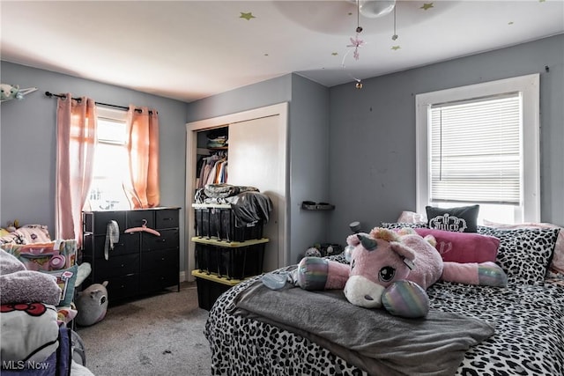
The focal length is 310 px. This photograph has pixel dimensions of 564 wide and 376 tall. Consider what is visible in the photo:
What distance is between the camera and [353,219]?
3492mm

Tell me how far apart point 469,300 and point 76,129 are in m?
3.84

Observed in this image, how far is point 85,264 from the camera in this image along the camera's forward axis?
282 centimetres

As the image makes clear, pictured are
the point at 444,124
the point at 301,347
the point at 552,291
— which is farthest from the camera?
the point at 444,124

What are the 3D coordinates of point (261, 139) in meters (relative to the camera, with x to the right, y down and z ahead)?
(-0.24, -0.55, 3.55)

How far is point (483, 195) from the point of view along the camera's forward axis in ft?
8.91

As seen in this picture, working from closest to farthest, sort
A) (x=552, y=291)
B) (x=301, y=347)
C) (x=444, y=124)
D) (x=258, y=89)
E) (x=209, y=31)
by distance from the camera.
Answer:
(x=301, y=347)
(x=552, y=291)
(x=209, y=31)
(x=444, y=124)
(x=258, y=89)

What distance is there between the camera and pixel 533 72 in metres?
2.49

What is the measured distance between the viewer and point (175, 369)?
2.13 metres

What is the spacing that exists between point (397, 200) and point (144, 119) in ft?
10.3

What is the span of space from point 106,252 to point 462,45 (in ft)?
12.7

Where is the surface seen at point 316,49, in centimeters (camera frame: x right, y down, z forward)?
(30, -120, 271)

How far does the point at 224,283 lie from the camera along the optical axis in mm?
3098

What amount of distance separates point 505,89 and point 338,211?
1.93 m

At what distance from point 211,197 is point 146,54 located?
1.50 m

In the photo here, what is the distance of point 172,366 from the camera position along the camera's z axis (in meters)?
2.16

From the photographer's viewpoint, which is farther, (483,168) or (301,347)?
(483,168)

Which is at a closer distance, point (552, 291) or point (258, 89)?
point (552, 291)

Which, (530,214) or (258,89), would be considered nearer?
(530,214)

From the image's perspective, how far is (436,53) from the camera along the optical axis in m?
2.76

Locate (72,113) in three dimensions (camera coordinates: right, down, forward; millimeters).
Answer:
(-2249, -805, 3342)

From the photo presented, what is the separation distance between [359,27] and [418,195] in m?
1.65

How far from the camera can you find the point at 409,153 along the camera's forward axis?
3.11 metres
